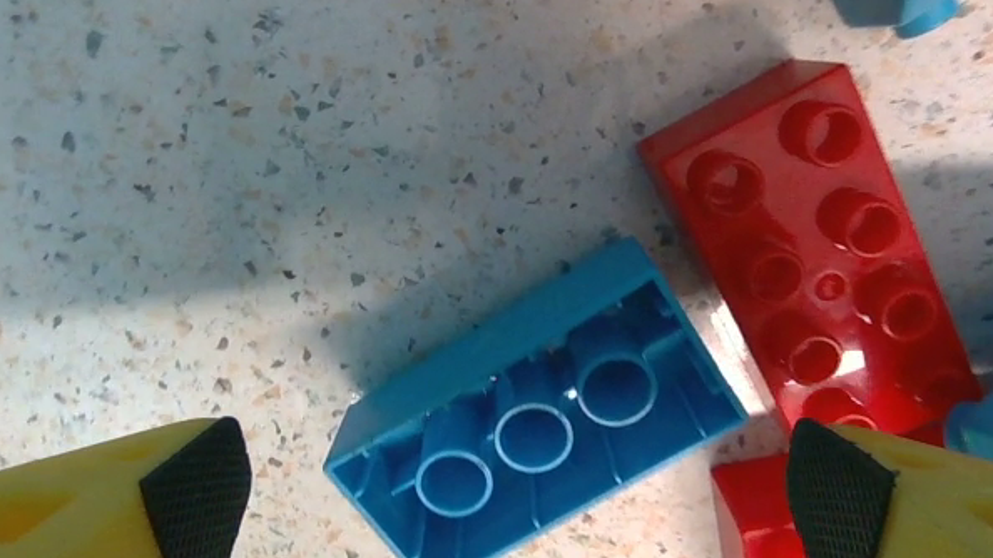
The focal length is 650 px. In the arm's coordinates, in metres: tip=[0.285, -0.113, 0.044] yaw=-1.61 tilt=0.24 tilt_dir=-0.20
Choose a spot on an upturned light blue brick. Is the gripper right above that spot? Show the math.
Upturned light blue brick: at (534, 441)
Where the gripper would land: (514, 404)
Gap right in the picture: about 0.003 m
Gap up in the picture: about -0.007 m
Picture right, in the arm's axes = (cos(yaw), sin(yaw)) = (cos(-1.61), sin(-1.61)) = (-0.039, -0.999)
Picture up, in the arm's axes = (-sin(yaw), cos(yaw)) = (0.999, -0.039)
Move = gap right * picture right + gap up * picture up = 0.003 * (-0.039, -0.999) + (-0.007) * (0.999, -0.039) = (-0.007, -0.003) m
Goal = tip + move = (0.285, -0.113) + (-0.007, -0.003) = (0.278, -0.116) m
Length of the move = sqrt((-0.007)^2 + (-0.003)^2) = 0.008 m
Lined up (within 0.02 m)? 0.008 < 0.02, so yes
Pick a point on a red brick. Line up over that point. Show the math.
Red brick: at (809, 244)
Where the gripper would land: (514, 404)
Gap right in the picture: about 0.047 m
Gap up in the picture: about 0.027 m
Picture right, in the arm's axes = (cos(yaw), sin(yaw)) = (cos(-1.61), sin(-1.61)) = (-0.039, -0.999)
Picture up, in the arm's axes = (-sin(yaw), cos(yaw)) = (0.999, -0.039)
Move = gap right * picture right + gap up * picture up = 0.047 * (-0.039, -0.999) + 0.027 * (0.999, -0.039) = (0.025, -0.048) m
Goal = tip + move = (0.285, -0.113) + (0.025, -0.048) = (0.310, -0.161) m
Length of the move = sqrt(0.025^2 + (-0.048)^2) = 0.054 m
Lined up to begin with (within 0.02 m)? 0.054 >= 0.02, so no
